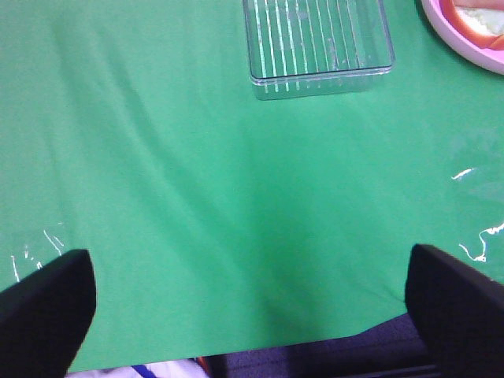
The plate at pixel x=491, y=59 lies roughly 37 cm from the fingertips.
